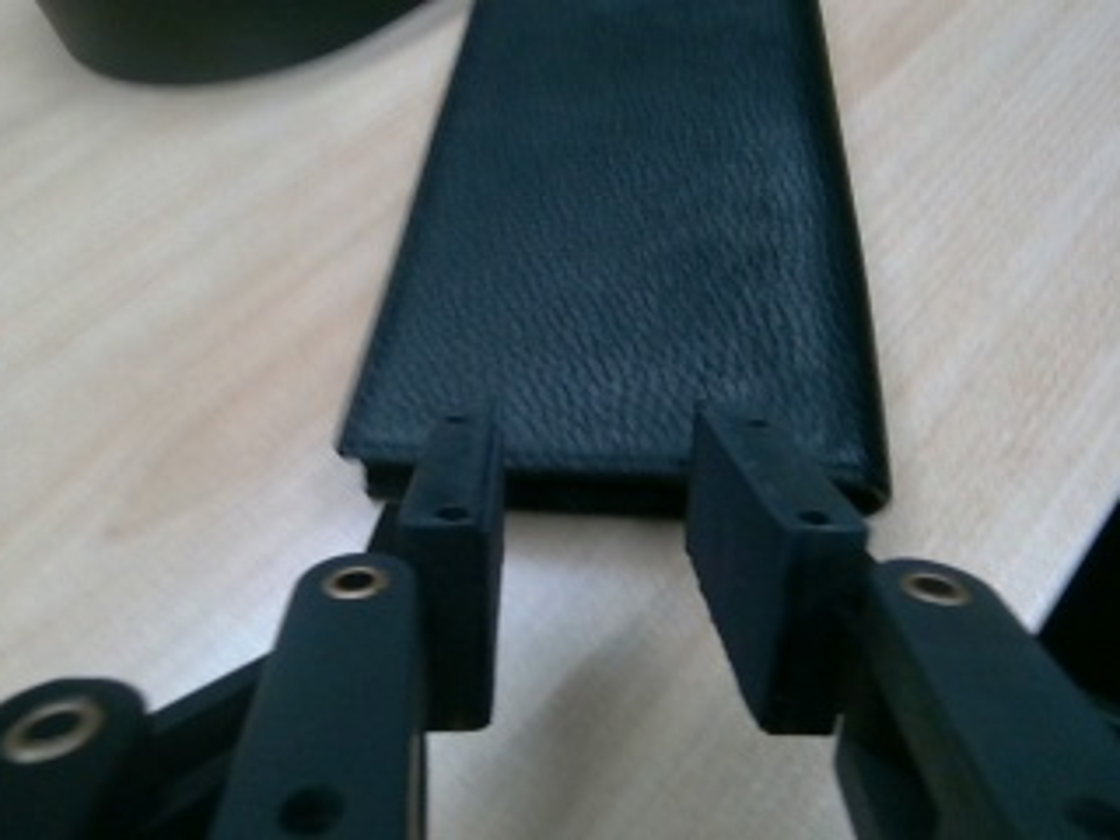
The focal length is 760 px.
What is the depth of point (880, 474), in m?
0.13
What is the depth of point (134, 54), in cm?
23.3
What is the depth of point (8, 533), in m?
0.15
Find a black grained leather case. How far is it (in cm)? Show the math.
Position in the image: (631, 274)
Opposite edges: (397, 257), (859, 257)
Apparent size = 859 - 397 = 462 px
Physical size ≈ 10.0 cm
Distance = focal length · physical size / apparent size = 760 · 10.0 / 462 = 16.5 cm
